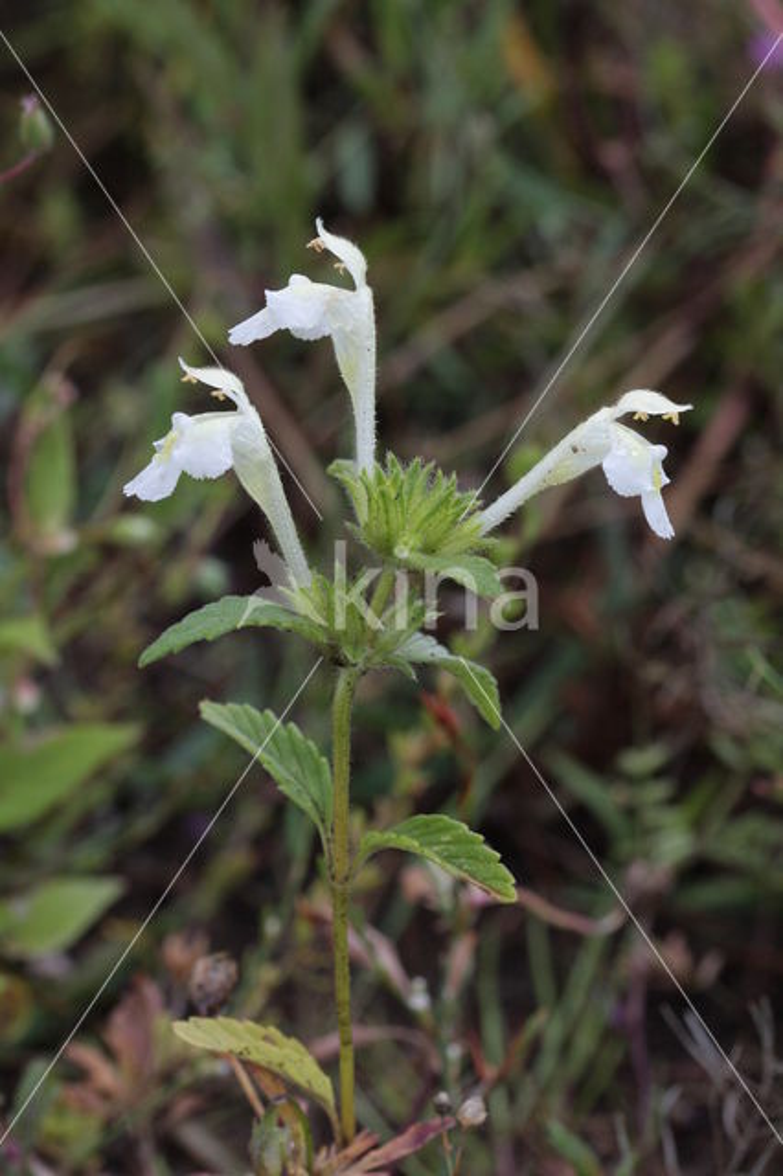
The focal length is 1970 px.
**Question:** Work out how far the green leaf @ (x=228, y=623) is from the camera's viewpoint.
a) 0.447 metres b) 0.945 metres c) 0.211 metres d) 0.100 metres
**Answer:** c

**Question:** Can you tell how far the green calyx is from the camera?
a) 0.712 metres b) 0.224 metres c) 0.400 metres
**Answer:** b

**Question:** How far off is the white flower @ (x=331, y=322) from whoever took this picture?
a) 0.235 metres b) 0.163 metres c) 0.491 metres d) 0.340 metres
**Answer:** a

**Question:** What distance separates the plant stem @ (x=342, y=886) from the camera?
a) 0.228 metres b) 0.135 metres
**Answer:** a

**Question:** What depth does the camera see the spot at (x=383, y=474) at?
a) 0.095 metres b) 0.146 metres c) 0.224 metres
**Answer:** c

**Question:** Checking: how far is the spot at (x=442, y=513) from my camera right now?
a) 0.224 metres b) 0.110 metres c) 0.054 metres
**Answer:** a

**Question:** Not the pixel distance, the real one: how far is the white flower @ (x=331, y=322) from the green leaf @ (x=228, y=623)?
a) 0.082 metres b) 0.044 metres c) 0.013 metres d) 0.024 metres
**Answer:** b

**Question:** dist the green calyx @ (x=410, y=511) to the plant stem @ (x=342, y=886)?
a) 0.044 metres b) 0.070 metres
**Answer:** a

